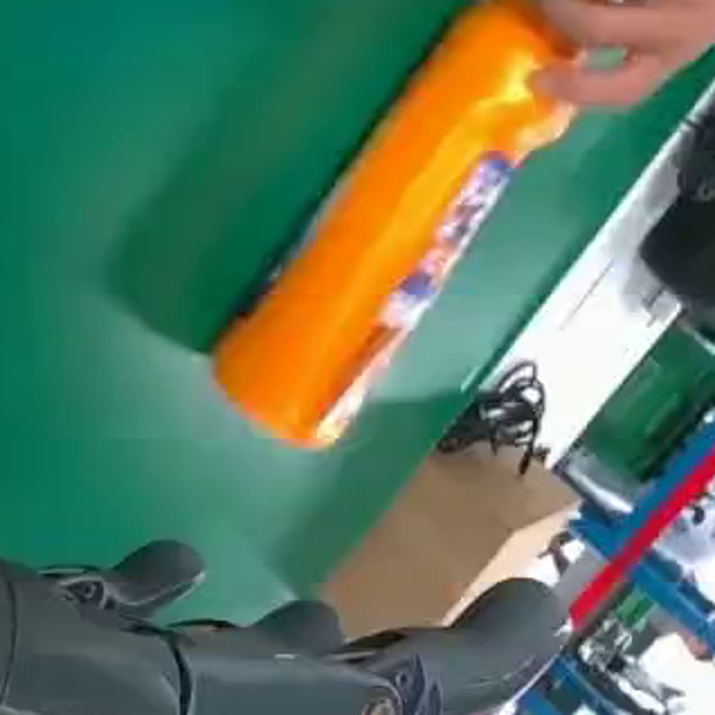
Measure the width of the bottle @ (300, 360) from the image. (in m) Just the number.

0.069

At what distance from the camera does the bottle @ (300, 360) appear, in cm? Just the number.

47.4

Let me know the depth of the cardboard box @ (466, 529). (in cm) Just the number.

84.6

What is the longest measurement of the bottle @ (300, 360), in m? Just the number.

0.230

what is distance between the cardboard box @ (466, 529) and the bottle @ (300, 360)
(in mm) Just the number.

421

